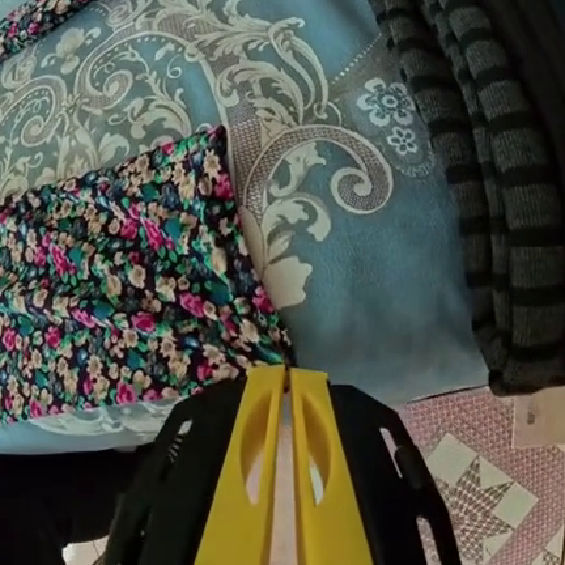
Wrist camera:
[INFO] farther target (the spot at pixel (458,71), the spot at pixel (216,143)): The spot at pixel (216,143).
[INFO] camera range to the spot at pixel (123,107): 28.4 cm.
[INFO] the spot at pixel (92,83) observed depth: 29.6 cm.
[INFO] distance between the spot at pixel (76,182) and the spot at pixel (15,313): 11.9 cm.
[INFO] the spot at pixel (39,198) depth estimate: 27.5 cm.
[INFO] straight-line distance the spot at pixel (458,71) to the spot at pixel (216,143): 15.8 cm.
[INFO] camera-to-spot at pixel (15,313) distance: 26.5 cm.
[INFO] the spot at pixel (76,182) distance from lens: 27.0 cm.
